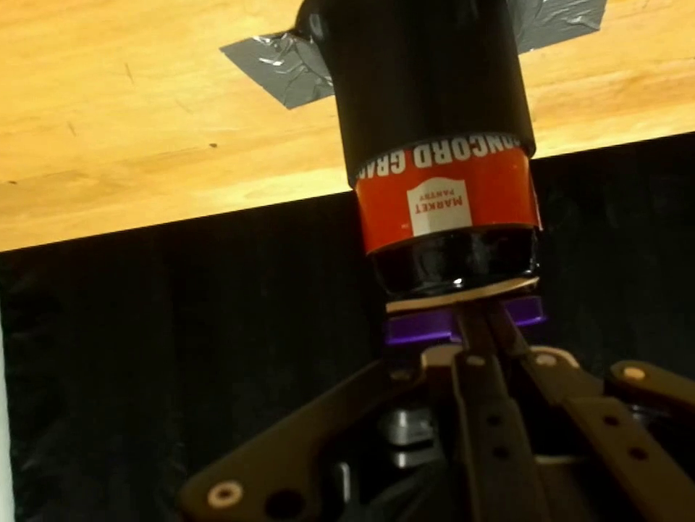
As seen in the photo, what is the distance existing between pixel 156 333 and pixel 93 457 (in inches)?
7.37

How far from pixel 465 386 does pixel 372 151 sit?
0.101 m

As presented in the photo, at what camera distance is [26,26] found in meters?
0.205

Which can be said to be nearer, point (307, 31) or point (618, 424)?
point (618, 424)

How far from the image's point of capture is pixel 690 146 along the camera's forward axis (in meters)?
0.668

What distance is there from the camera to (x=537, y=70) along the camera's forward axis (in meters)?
0.291

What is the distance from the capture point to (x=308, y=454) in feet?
0.311

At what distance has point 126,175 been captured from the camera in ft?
1.210

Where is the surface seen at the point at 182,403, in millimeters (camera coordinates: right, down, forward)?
(-226, 197, 751)

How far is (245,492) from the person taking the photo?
0.284 ft

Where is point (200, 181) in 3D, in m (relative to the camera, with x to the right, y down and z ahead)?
(-0.108, -0.059, 0.402)

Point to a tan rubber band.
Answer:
(456, 295)

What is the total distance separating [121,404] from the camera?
0.764 metres

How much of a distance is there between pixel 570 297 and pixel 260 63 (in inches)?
21.69

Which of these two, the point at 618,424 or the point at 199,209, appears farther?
the point at 199,209

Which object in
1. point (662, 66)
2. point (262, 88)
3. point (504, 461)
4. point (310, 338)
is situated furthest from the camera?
point (310, 338)

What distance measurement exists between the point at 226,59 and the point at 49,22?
67 millimetres

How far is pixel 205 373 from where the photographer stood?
0.753m
